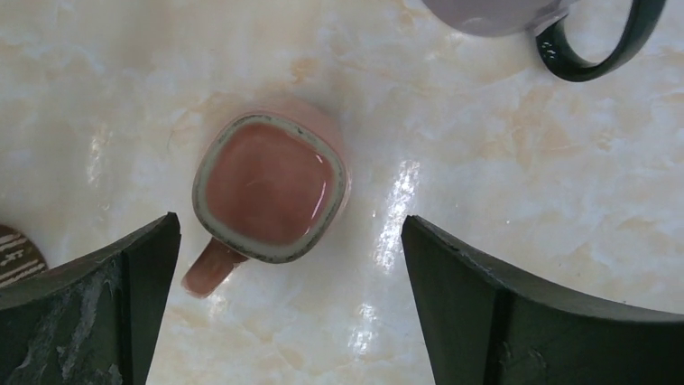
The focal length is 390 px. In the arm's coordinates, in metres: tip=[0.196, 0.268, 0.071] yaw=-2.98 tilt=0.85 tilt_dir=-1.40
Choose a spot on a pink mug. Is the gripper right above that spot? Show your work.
Pink mug: pixel (270, 188)
Going straight down, the gripper lands at: (291, 224)
Error right in the picture ≈ -0.009 m
Error up in the picture ≈ 0.014 m
Picture right, in the arm's axes = (cos(yaw), sin(yaw)) = (cos(-2.98), sin(-2.98)) = (-0.987, -0.161)
Picture up, in the arm's axes = (-sin(yaw), cos(yaw)) = (0.161, -0.987)
Move = error right · picture right + error up · picture up = -0.009 · (-0.987, -0.161) + 0.014 · (0.161, -0.987) = (0.011, -0.012) m
Target = tip + move = (0.196, 0.268) + (0.011, -0.012) = (0.207, 0.256) m
Distance to move = √(0.011² + (-0.012)²) = 0.016 m
Lined up (within 0.02 m)? 0.016 < 0.02, so yes
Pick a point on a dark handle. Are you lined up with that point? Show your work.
Dark handle: pixel (643, 23)
Going straight down, the gripper lands at: (291, 224)
Error right in the picture ≈ 0.130 m
Error up in the picture ≈ 0.075 m
Picture right, in the arm's axes = (cos(yaw), sin(yaw)) = (cos(-2.98), sin(-2.98)) = (-0.987, -0.161)
Picture up, in the arm's axes = (-sin(yaw), cos(yaw)) = (0.161, -0.987)
Move = error right · picture right + error up · picture up = 0.130 · (-0.987, -0.161) + 0.075 · (0.161, -0.987) = (-0.116, -0.095) m
Target = tip + move = (0.196, 0.268) + (-0.116, -0.095) = (0.080, 0.173) m
Distance to move = √((-0.116)² + (-0.095)²) = 0.150 m
Lined up (within 0.02 m)? 0.150 ≥ 0.02, so no
